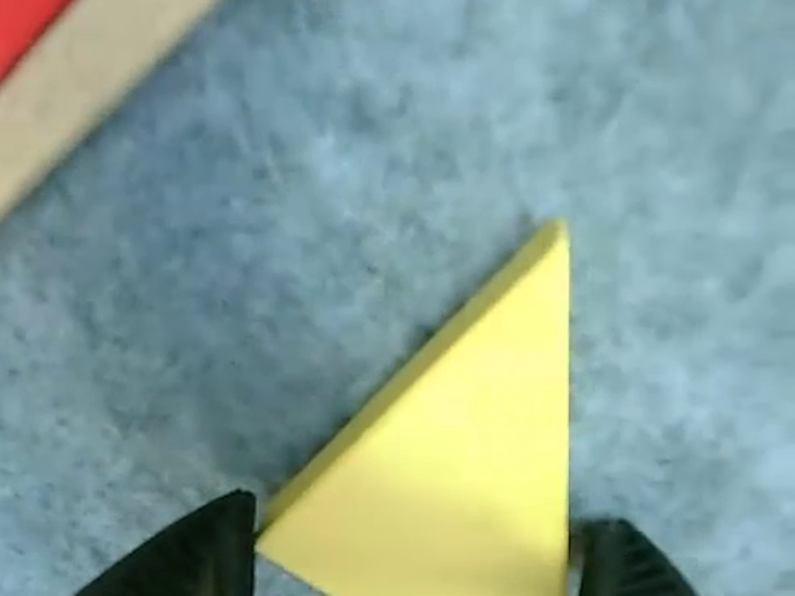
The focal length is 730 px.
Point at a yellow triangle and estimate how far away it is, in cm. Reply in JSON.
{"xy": [425, 517], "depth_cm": 10.9}
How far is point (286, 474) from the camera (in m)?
0.12
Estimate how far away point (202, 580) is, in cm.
10.2
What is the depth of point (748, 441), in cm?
10.1
